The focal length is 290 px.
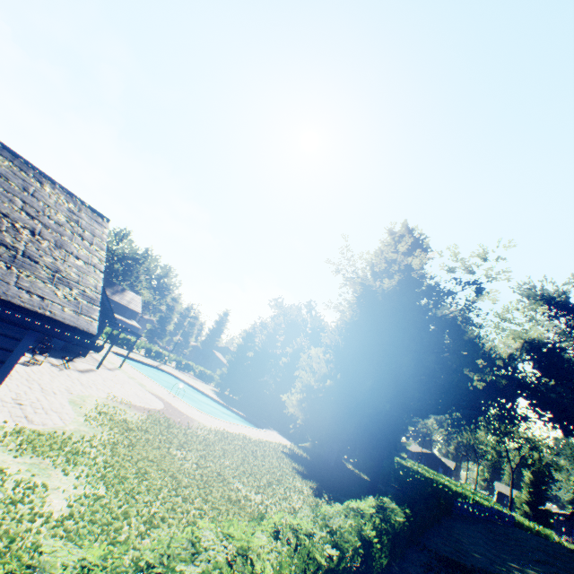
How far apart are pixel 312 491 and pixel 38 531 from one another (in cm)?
1294

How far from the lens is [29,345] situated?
4105 mm

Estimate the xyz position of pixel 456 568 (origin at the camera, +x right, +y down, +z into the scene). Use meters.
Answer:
(7.86, 13.01, 13.28)

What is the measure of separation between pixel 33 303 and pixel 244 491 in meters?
10.6

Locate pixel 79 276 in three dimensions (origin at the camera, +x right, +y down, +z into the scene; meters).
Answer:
(-3.63, -0.18, 5.01)

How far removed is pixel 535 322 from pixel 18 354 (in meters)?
45.1

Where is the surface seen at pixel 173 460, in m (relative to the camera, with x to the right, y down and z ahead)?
(-4.22, 6.45, 10.67)

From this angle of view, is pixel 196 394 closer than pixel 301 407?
No

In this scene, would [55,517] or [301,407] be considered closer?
[55,517]

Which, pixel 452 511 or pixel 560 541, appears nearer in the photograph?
pixel 452 511

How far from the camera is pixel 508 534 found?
2761 centimetres

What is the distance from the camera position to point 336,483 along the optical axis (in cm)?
1919

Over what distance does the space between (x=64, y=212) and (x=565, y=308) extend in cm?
4670

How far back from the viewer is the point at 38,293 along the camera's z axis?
4.12 m

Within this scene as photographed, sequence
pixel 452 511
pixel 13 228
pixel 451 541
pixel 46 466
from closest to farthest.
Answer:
pixel 13 228
pixel 46 466
pixel 451 541
pixel 452 511

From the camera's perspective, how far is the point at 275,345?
146 ft

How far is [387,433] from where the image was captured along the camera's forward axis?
2222 centimetres

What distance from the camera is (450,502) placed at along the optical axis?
2786 centimetres

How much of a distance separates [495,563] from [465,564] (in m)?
3.93

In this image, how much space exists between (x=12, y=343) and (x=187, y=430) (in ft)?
43.7

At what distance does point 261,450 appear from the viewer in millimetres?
18750

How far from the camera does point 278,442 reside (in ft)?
80.2

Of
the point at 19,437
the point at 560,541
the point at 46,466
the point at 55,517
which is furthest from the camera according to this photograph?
the point at 560,541
